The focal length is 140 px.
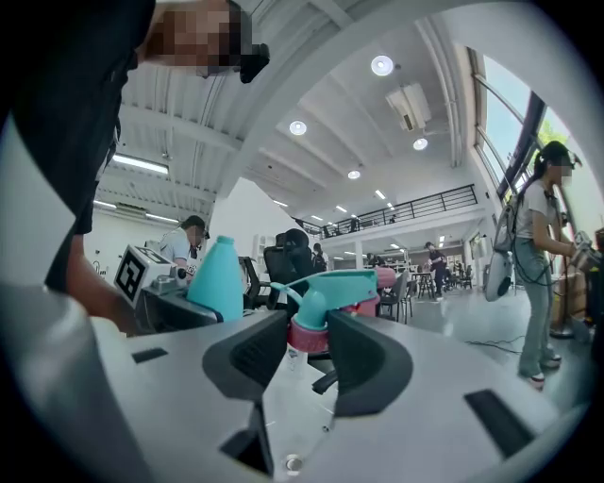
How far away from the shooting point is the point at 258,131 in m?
1.446

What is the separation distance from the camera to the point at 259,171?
616.0 centimetres

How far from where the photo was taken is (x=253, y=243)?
3915 millimetres

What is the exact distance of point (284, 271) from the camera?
1.275 meters

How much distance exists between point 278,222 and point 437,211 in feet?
18.892

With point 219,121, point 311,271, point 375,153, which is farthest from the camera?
point 375,153

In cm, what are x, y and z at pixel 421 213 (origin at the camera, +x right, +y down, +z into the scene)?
(435.7, -101.2, 454.1)

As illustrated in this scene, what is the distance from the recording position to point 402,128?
11.137ft

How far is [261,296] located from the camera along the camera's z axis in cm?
168.6

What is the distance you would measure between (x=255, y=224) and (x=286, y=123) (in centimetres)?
366.7

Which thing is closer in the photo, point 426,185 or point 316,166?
point 426,185

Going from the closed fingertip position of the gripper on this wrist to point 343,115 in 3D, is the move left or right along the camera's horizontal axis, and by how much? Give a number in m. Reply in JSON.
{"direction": "right", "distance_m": 1.189}

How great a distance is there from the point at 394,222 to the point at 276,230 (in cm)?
468.4

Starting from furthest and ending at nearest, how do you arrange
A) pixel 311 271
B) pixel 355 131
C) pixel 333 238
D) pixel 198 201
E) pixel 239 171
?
pixel 333 238 → pixel 355 131 → pixel 198 201 → pixel 239 171 → pixel 311 271

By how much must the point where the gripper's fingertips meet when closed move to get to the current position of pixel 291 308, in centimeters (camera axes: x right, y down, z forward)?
(-13.3, 54.1, 106.3)

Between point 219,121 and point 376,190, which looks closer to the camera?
point 219,121

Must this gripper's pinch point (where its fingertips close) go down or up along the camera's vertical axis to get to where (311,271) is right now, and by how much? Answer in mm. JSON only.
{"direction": "down", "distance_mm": 118}

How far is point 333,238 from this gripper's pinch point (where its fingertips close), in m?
6.911

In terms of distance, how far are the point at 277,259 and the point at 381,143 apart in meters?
6.147

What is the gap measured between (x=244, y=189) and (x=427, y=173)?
6.617 m

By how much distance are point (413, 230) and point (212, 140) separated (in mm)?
6260

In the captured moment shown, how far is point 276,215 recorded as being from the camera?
15.601 ft

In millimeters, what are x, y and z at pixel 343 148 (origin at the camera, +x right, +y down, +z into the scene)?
(1459, -3734, 5128)

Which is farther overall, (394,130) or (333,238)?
(333,238)

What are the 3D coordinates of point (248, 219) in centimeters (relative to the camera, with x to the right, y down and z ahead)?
(-163.3, -58.2, 378.7)

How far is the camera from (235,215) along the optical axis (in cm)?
341.5

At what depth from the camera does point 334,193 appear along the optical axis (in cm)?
715.3
